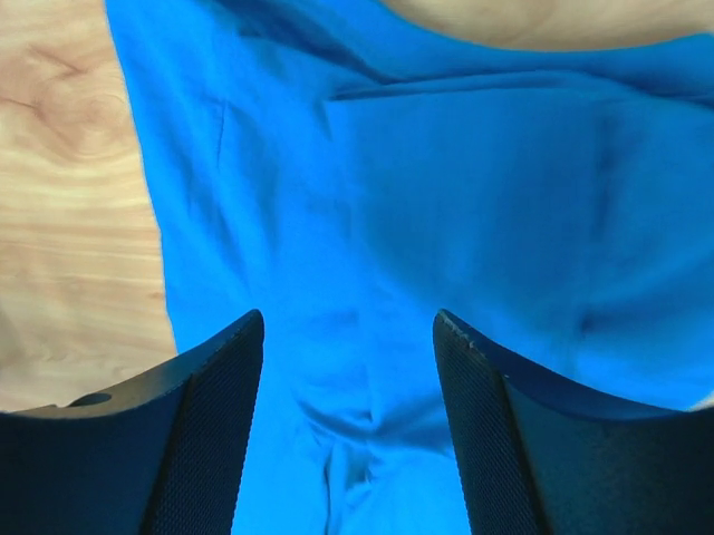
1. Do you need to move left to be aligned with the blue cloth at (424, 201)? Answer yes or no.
no
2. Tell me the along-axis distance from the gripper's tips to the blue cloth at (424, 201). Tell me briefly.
I'd say 4.0 centimeters.
